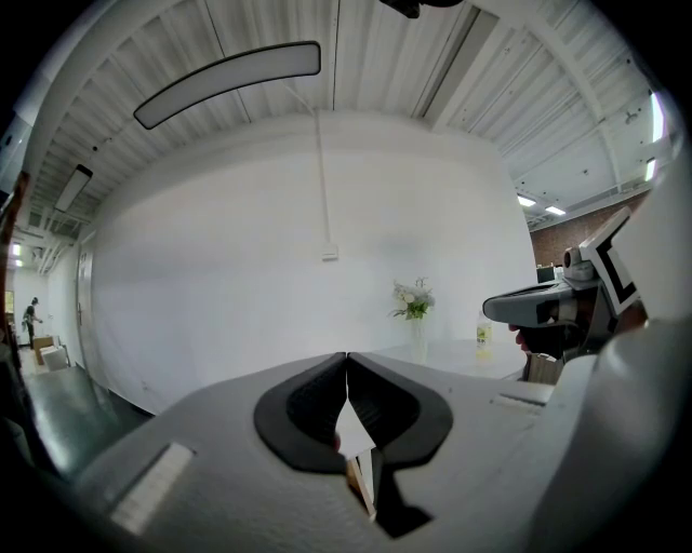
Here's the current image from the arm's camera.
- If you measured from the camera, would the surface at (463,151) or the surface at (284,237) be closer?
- The nearer one is the surface at (284,237).
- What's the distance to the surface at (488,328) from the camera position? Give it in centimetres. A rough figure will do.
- It's about 54 cm away.
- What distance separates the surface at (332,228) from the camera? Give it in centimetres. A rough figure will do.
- 90 cm, roughly.
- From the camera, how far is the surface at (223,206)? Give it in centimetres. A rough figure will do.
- That's 85 cm.
